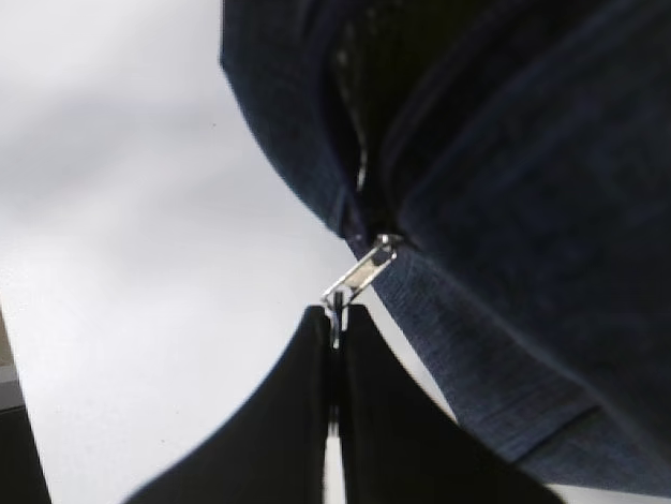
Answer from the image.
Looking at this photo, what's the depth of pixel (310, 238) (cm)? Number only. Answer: 22.3
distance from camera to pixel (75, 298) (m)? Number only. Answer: 0.235
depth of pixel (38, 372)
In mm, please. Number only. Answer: 225
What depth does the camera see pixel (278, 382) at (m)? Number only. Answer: 0.086
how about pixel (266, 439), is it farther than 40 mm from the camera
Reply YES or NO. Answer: YES.
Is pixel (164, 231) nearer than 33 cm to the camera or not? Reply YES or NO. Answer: YES.
